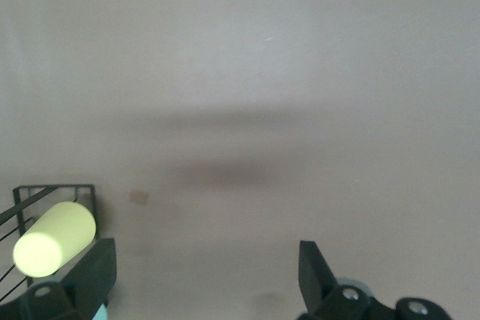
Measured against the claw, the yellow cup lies left.
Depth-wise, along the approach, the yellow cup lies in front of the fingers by 8.5in.
